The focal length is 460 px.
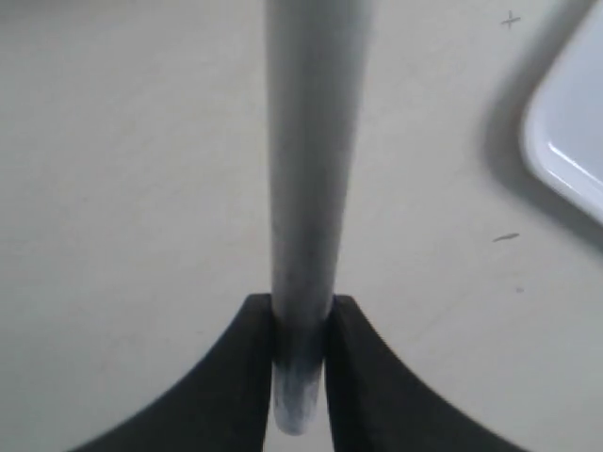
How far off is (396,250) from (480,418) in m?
0.119

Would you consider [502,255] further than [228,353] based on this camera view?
Yes

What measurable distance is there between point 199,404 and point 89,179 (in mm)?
165

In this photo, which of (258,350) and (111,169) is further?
(111,169)

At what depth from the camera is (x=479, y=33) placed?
217 millimetres

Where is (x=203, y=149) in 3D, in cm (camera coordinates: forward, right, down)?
(21.2, -4.4, -2.5)

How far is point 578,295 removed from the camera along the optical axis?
261 millimetres

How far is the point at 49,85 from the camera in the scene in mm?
196

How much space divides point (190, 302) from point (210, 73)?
0.110 m

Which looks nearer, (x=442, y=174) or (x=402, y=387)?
(x=402, y=387)

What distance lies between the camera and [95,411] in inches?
9.31

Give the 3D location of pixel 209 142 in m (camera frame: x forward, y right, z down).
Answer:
(0.212, -0.041, -0.028)

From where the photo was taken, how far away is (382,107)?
0.719ft

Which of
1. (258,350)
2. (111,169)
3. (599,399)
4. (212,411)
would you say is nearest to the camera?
(212,411)

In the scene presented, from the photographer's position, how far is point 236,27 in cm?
20.1

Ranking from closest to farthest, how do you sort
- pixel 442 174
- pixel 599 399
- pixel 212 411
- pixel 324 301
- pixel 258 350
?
1. pixel 212 411
2. pixel 258 350
3. pixel 324 301
4. pixel 442 174
5. pixel 599 399

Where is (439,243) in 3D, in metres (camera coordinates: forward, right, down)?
(0.241, 0.073, 0.020)

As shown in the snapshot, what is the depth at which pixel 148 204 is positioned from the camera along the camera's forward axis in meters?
0.215

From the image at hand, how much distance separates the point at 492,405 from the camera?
27.1 cm

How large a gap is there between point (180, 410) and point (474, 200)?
0.204 meters

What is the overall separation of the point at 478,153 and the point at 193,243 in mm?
147

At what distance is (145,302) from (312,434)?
0.117 meters

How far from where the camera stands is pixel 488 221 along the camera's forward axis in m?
0.242
